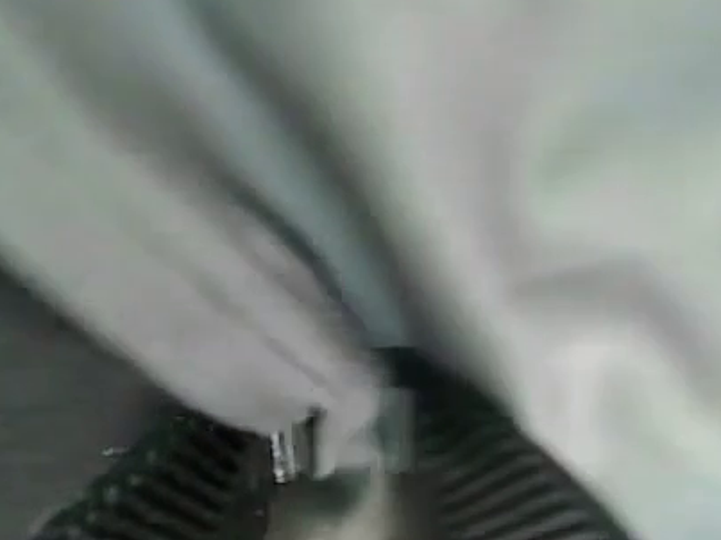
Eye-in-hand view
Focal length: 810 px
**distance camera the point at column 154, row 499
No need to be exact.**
~9 centimeters

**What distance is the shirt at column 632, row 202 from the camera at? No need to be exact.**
~12 centimeters

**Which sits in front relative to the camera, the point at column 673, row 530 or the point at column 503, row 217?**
The point at column 503, row 217

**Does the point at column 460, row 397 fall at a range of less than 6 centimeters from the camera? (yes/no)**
No

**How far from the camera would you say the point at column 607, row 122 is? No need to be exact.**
~11 centimeters

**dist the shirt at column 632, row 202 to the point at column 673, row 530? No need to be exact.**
~6 centimeters

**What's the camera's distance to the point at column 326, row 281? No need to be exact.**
~12 centimeters

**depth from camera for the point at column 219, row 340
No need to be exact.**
~11 centimeters

